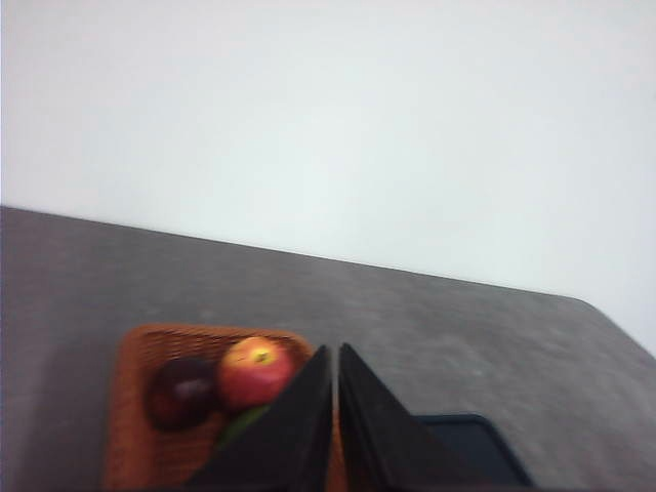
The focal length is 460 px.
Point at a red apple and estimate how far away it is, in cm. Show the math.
Location: (253, 371)
Endpoints: (224, 401), (279, 345)
Size in pixels = √((279 - 224)² + (401 - 345)²) = 78 px
Real size ≈ 7.4 cm
Depth = focal length × real size / size in pixels = 460 × 7.4 / 78 = 43.6 cm
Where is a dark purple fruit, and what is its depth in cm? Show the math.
Location: (180, 397)
Endpoints: (177, 359), (184, 428)
Size in pixels = √((184 - 177)² + (428 - 359)²) = 69 px
Real size ≈ 6.2 cm
Depth = focal length × real size / size in pixels = 460 × 6.2 / 69 = 41.3 cm
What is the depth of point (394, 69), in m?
0.72
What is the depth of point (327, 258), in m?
0.87
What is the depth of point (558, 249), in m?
1.04
